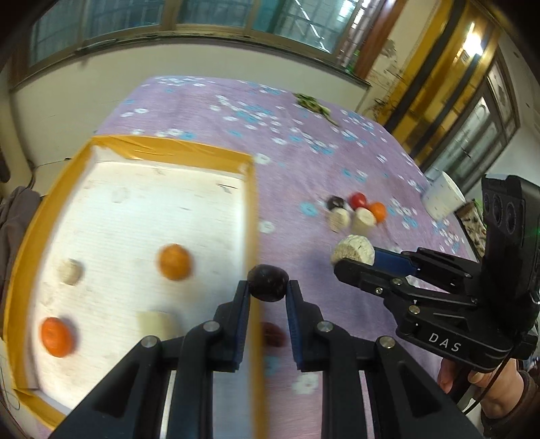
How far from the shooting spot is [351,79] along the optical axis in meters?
1.036

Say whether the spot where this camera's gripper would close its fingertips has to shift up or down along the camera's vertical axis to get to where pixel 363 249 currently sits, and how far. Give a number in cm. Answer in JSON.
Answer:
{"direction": "up", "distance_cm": 2.3}

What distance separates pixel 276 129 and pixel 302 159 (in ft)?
0.336

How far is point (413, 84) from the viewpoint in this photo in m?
0.909

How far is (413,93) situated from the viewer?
0.943 m

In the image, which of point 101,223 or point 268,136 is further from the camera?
point 268,136

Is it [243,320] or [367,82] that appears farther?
[367,82]

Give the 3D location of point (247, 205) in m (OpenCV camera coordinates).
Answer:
(-0.020, -0.029, 0.224)

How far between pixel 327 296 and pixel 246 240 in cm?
10.5

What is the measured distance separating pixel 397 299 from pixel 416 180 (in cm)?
58.2

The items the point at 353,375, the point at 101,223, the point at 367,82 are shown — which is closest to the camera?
the point at 353,375

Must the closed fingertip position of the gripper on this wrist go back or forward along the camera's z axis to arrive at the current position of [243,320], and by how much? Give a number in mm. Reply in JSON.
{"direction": "back", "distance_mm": 44}

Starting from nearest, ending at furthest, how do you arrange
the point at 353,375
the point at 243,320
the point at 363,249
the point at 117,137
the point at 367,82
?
the point at 353,375, the point at 243,320, the point at 363,249, the point at 117,137, the point at 367,82

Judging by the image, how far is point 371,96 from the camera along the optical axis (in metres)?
1.150

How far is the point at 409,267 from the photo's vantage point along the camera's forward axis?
0.137 m

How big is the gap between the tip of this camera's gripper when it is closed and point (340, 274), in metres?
0.053

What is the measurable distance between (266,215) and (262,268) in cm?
14.1

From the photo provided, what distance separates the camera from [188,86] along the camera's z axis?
0.387m

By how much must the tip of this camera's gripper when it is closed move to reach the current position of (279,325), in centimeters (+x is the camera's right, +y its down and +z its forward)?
(1.3, 5.2, 4.9)

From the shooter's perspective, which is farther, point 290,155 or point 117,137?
point 290,155

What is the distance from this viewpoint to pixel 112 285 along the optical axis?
145mm

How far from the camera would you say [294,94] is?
545mm

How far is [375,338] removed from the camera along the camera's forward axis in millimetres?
194

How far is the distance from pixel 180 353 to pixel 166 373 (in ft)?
0.050

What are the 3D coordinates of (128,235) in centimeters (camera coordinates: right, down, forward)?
(-13.9, 0.3, 17.6)

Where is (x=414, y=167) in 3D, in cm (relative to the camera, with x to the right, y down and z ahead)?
(49.5, -21.9, 54.1)

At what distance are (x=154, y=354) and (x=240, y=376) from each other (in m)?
0.116
